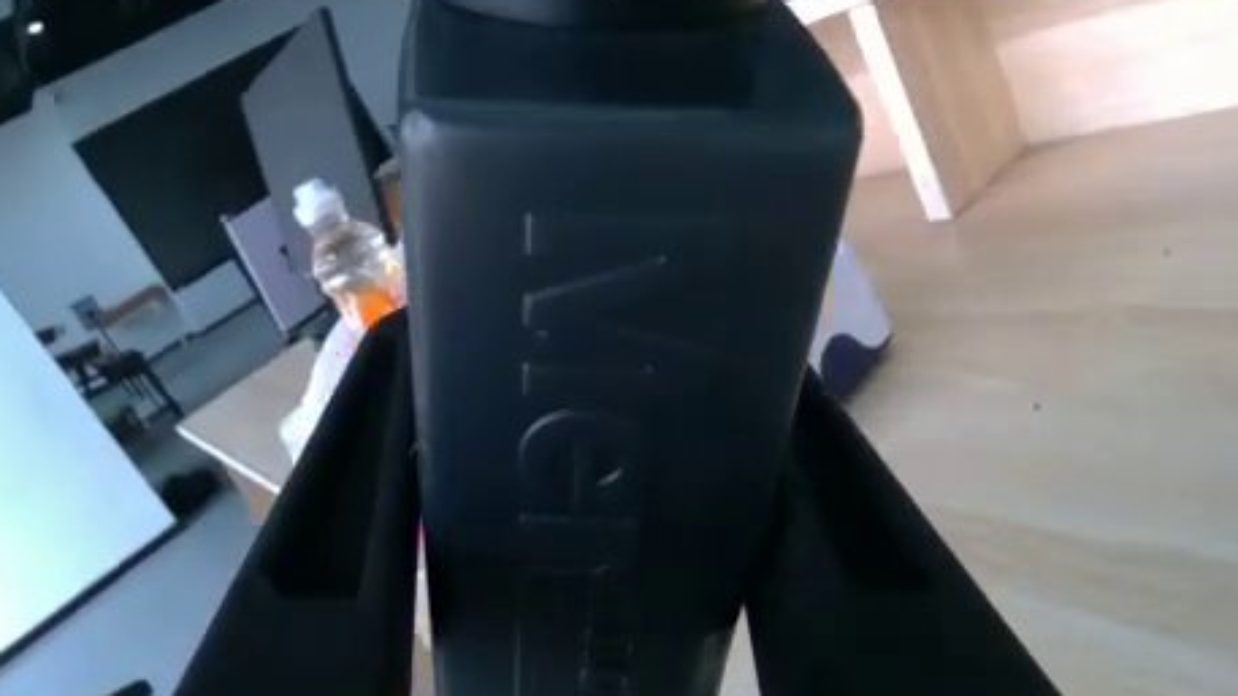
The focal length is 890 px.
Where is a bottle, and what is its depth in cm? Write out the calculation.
Pixel: (356, 266)
Endpoints: (313, 270), (376, 228)
Apparent size = √((376 - 313)² + (270 - 228)²) = 76 px
True size ≈ 6.4 cm
Depth = focal length · true size / apparent size = 890 · 6.4 / 76 = 74.9 cm
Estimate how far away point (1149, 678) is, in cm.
26.6
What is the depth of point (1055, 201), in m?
0.556
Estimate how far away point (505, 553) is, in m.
0.090
